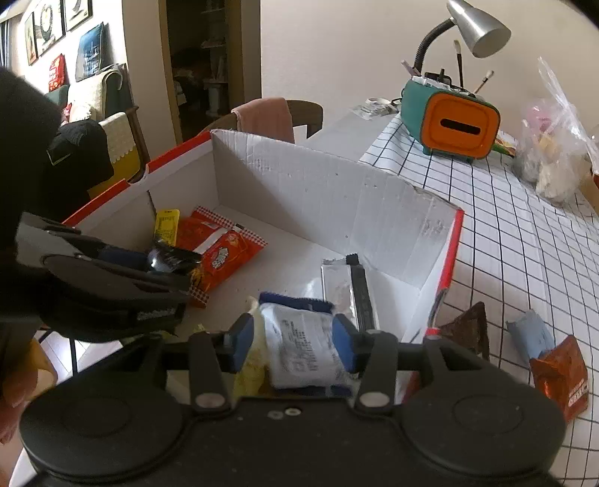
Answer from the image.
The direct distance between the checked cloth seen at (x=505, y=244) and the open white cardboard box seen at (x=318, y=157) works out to 31 centimeters.
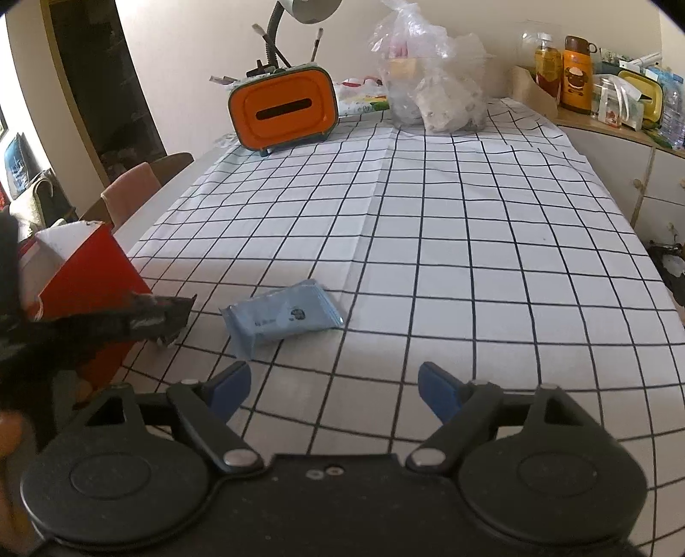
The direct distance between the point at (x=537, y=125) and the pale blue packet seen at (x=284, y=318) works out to 60 centimeters.
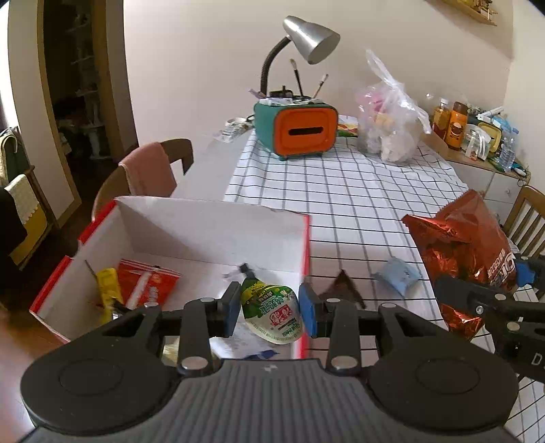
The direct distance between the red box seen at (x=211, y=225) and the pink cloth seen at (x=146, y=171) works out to 42 centimeters.
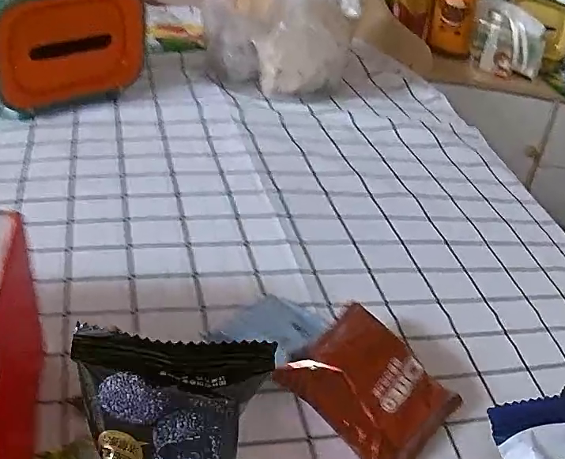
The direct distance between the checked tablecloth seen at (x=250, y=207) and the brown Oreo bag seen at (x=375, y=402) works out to 25 centimeters.
